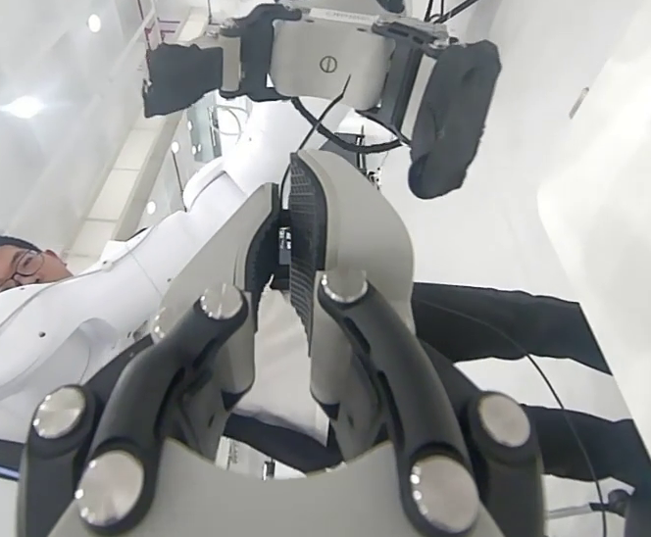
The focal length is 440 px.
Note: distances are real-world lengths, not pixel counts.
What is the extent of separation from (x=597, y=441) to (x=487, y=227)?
128.6 centimetres

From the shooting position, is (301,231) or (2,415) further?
(2,415)

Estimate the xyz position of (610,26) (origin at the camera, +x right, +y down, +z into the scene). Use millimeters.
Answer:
(895, -770, 1346)

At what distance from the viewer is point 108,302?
1.564ft

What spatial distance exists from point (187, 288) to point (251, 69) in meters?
0.137

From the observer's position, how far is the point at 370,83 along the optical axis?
0.195 metres

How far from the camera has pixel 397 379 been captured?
0.253 ft

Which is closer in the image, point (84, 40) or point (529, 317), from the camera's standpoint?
point (529, 317)

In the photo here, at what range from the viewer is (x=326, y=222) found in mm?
101

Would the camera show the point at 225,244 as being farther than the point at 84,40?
No

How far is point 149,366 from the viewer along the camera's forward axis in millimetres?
77

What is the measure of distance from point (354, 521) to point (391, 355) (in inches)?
0.97

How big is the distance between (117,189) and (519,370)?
512.4 centimetres

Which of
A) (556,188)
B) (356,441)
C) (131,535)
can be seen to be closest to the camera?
(131,535)

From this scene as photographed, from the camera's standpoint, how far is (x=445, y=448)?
0.233 feet

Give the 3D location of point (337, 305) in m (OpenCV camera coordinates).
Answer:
(0.002, 0.006, 0.087)

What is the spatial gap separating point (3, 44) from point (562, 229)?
16.898 feet

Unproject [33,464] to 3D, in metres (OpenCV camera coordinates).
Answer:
(-0.043, 0.028, 0.066)

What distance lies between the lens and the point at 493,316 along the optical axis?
102.4 cm

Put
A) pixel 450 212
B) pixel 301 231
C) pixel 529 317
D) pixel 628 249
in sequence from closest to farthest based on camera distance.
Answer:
pixel 301 231 < pixel 628 249 < pixel 529 317 < pixel 450 212

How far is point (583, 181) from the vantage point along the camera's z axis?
0.430 metres

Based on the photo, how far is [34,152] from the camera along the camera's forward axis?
4382 millimetres

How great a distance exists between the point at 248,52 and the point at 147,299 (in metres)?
0.374
